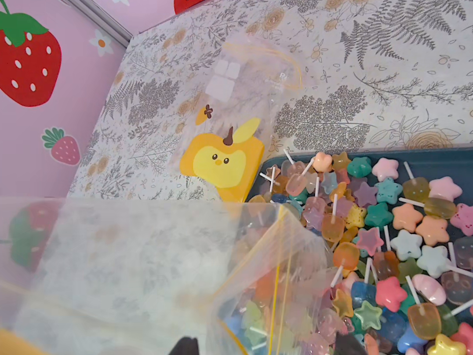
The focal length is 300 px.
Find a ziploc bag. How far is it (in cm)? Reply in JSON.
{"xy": [259, 76], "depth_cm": 43.8}
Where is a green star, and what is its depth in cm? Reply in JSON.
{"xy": [370, 312], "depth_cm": 23.4}
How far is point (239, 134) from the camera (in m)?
0.382
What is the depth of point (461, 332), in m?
0.205
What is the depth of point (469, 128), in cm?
26.4
